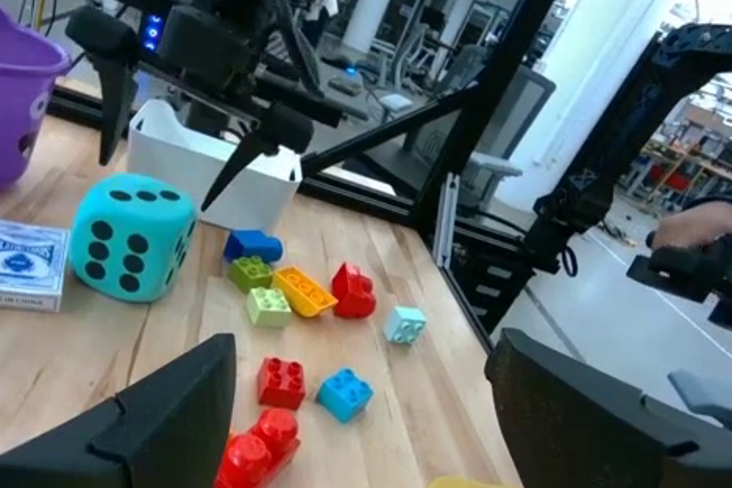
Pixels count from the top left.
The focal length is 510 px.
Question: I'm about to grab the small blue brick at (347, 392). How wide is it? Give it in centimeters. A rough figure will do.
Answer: 3 cm.

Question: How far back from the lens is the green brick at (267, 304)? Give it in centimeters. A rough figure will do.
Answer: 46 cm.

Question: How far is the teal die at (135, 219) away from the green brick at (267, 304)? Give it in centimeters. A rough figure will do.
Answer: 14 cm.

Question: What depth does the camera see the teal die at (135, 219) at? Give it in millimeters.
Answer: 383 mm.

